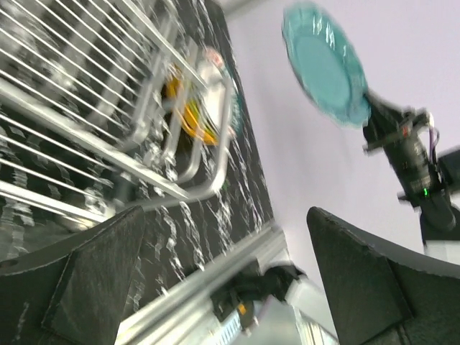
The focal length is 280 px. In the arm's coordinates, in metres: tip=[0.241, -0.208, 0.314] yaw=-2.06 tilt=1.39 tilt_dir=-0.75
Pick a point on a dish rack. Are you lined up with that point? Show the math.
Dish rack: at (87, 65)
Where the gripper would land, going straight down: (4, 249)
Error right in the image ≈ 0.032 m
Error up in the image ≈ 0.288 m
Image right, in the arm's axes = (cos(yaw), sin(yaw)) = (cos(-2.06), sin(-2.06)) = (-0.470, -0.883)
Image up, in the arm's axes = (-sin(yaw), cos(yaw)) = (0.883, -0.470)
Move = error right × image right + error up × image up = 0.032 × (-0.470, -0.883) + 0.288 × (0.883, -0.470) = (0.239, -0.164) m
Target = tip + move = (0.241, -0.208) + (0.239, -0.164) = (0.480, -0.372) m
Length of the move = √(0.239² + (-0.164)²) = 0.290 m
Lined up (within 0.02 m)? 0.290 ≥ 0.02, so no
